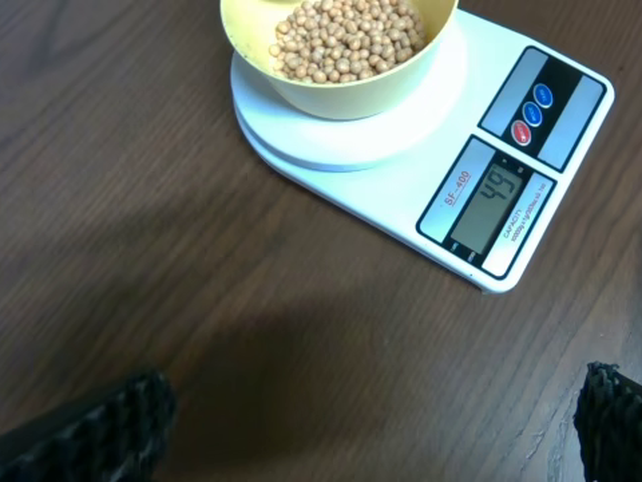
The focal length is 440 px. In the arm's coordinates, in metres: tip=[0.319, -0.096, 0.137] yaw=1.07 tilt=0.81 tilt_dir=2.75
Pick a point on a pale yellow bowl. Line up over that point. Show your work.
Pale yellow bowl: pixel (359, 99)
Going straight down, the gripper lands at: (405, 399)
Error right in the image ≈ -0.019 m
Error up in the image ≈ 0.138 m
Image right, in the arm's axes = (cos(yaw), sin(yaw)) = (cos(1.07), sin(1.07)) = (0.480, 0.877)
Image up, in the arm's axes = (-sin(yaw), cos(yaw)) = (-0.877, 0.480)
Move = error right × image right + error up × image up = -0.019 × (0.480, 0.877) + 0.138 × (-0.877, 0.480) = (-0.130, 0.050) m
Goal = tip + move = (0.319, -0.096) + (-0.130, 0.050) = (0.189, -0.046) m
Distance to move = √((-0.130)² + 0.050²) = 0.139 m
Lined up before moving (within 0.02 m)? 0.139 ≥ 0.02, so no
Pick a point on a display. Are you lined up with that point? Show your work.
Display: pixel (499, 188)
Going straight down, the gripper lands at: (405, 399)
Error right in the image ≈ 0.054 m
Error up in the image ≈ 0.112 m
Image right, in the arm's axes = (cos(yaw), sin(yaw)) = (cos(1.07), sin(1.07)) = (0.480, 0.877)
Image up, in the arm's axes = (-sin(yaw), cos(yaw)) = (-0.877, 0.480)
Move = error right × image right + error up × image up = 0.054 × (0.480, 0.877) + 0.112 × (-0.877, 0.480) = (-0.072, 0.101) m
Goal = tip + move = (0.319, -0.096) + (-0.072, 0.101) = (0.247, 0.005) m
Distance to move = √((-0.072)² + 0.101²) = 0.124 m
Lined up (within 0.02 m)? 0.124 ≥ 0.02, so no
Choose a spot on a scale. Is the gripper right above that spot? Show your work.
Scale: pixel (451, 169)
Going straight down, the gripper lands at: (405, 399)
Error right in the image ≈ 0.029 m
Error up in the image ≈ 0.123 m
Image right, in the arm's axes = (cos(yaw), sin(yaw)) = (cos(1.07), sin(1.07)) = (0.480, 0.877)
Image up, in the arm's axes = (-sin(yaw), cos(yaw)) = (-0.877, 0.480)
Move = error right × image right + error up × image up = 0.029 × (0.480, 0.877) + 0.123 × (-0.877, 0.480) = (-0.094, 0.084) m
Goal = tip + move = (0.319, -0.096) + (-0.094, 0.084) = (0.225, -0.012) m
Distance to move = √((-0.094)² + 0.084²) = 0.126 m
Lined up (within 0.02 m)? 0.126 ≥ 0.02, so no
